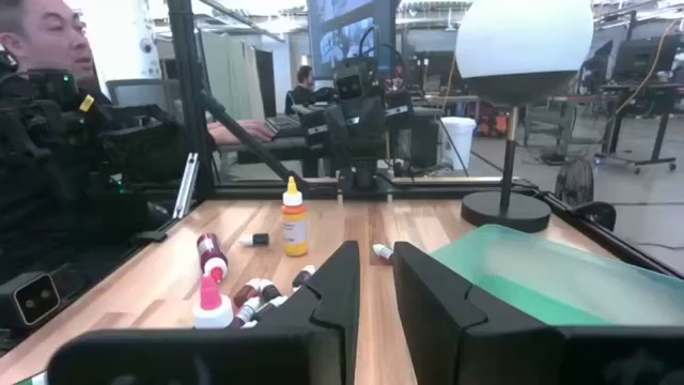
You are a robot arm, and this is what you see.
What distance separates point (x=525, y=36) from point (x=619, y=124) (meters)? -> The distance separating point (x=525, y=36) and point (x=619, y=124) is roughly 4.67 m.
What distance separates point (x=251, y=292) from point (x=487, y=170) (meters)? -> The distance separating point (x=251, y=292) and point (x=487, y=170) is roughly 3.78 m.
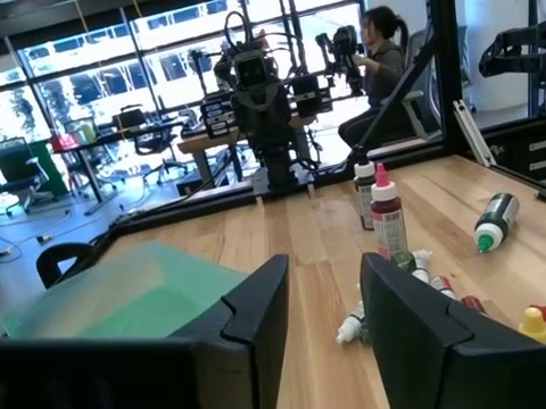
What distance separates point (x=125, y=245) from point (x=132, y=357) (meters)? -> The distance separating point (x=125, y=245) and point (x=132, y=357) is roughly 0.74 m.
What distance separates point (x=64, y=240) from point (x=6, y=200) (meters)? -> The distance separating point (x=64, y=240) and point (x=6, y=200) is roughly 1.98 m.
